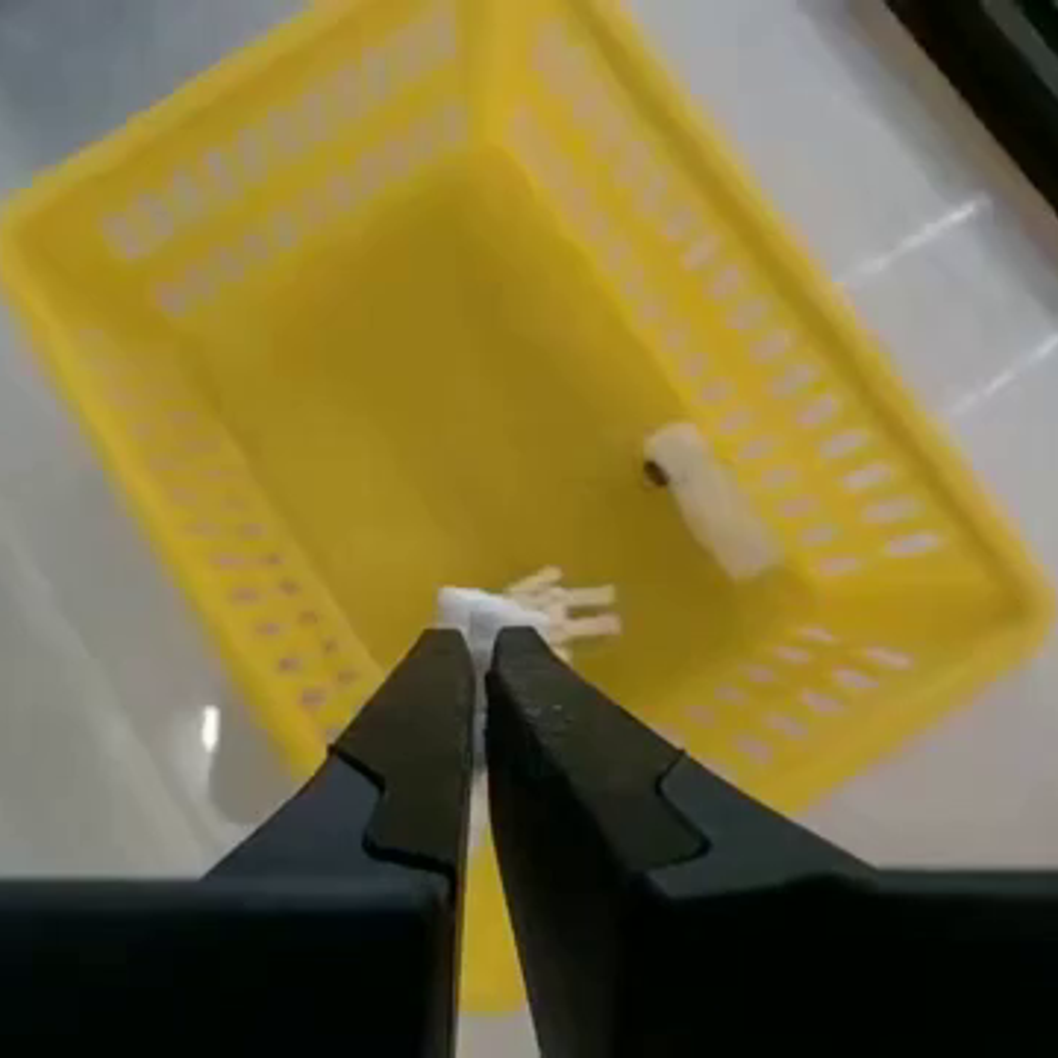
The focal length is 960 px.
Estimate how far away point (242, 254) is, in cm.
19.4
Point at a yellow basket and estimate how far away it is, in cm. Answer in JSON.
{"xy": [348, 351], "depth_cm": 21.0}
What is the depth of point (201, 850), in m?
0.202
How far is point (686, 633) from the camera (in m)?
0.199
